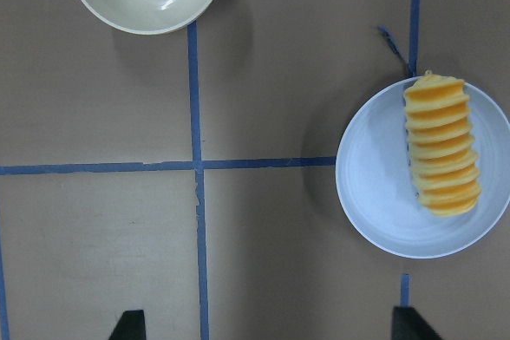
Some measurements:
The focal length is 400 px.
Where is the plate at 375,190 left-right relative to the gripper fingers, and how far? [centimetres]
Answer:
14.7 centimetres right
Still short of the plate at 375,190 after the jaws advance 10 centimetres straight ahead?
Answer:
Yep
